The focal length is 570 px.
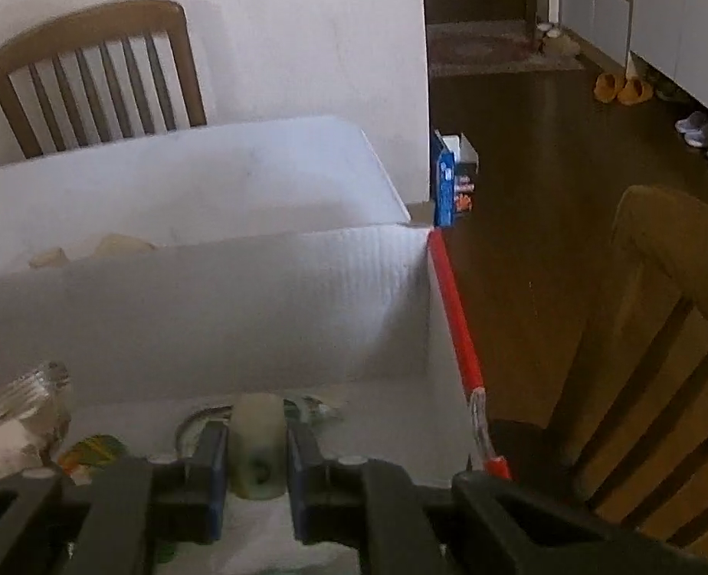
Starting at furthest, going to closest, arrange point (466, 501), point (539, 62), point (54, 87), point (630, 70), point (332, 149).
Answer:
point (539, 62) → point (630, 70) → point (54, 87) → point (332, 149) → point (466, 501)

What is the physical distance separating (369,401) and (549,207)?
5.010ft

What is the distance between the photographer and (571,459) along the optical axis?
25.10 inches

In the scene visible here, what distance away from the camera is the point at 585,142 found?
1968 mm

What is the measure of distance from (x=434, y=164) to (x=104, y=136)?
0.869 meters

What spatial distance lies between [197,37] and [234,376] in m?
1.063

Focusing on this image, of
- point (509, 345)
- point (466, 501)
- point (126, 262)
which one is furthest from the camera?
point (509, 345)

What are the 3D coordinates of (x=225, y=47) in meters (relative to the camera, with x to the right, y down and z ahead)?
(-0.272, -0.543, 1.178)

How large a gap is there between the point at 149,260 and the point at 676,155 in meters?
2.169

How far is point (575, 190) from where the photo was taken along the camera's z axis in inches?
69.23

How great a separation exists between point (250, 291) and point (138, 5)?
3.236ft

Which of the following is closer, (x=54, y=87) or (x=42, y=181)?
(x=42, y=181)

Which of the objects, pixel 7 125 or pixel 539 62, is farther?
pixel 539 62

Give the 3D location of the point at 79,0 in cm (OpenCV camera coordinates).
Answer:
(-57.0, -63.6, 102.0)

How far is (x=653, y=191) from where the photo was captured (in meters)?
0.432

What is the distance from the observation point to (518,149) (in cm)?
193.8

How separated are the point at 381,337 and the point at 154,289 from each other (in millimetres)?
123

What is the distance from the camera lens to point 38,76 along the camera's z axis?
3.453 feet

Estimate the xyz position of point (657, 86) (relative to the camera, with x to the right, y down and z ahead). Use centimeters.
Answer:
(136.3, -86.7, 214.2)

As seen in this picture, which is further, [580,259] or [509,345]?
[580,259]

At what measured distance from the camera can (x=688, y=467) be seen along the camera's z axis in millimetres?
419

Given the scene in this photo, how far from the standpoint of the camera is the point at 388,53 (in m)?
1.263

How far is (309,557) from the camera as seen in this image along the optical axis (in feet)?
0.825
